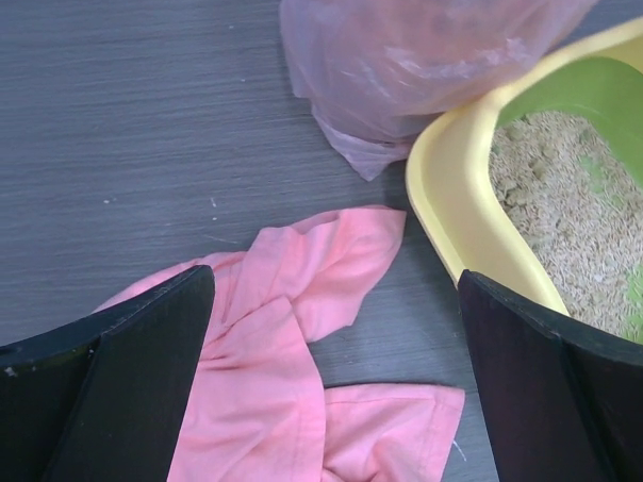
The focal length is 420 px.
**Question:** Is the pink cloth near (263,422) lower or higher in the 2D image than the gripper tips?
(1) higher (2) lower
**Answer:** 2

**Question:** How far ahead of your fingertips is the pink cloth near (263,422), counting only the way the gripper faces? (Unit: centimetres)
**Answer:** 1.1 centimetres

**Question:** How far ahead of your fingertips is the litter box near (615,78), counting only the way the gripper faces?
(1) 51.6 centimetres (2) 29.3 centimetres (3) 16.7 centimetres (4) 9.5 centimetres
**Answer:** 2

